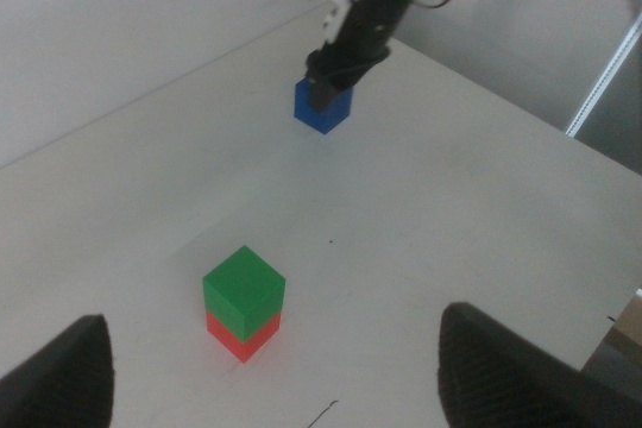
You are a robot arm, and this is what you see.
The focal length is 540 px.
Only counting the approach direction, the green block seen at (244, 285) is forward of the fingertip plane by 29 cm.
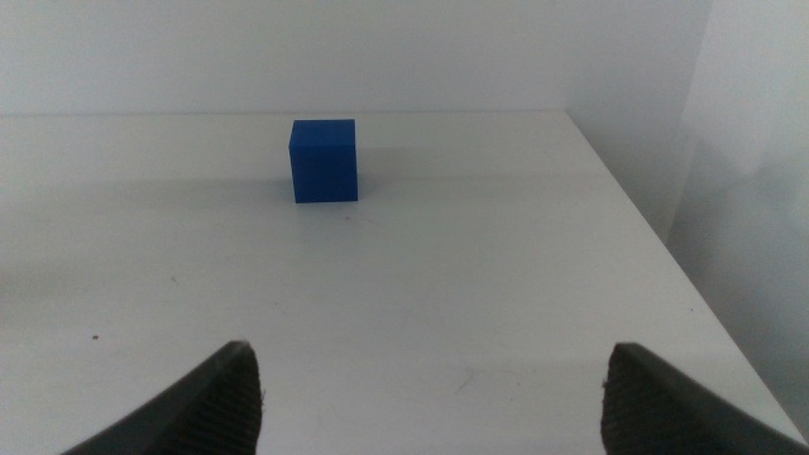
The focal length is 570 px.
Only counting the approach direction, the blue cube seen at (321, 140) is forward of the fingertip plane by 34 cm.
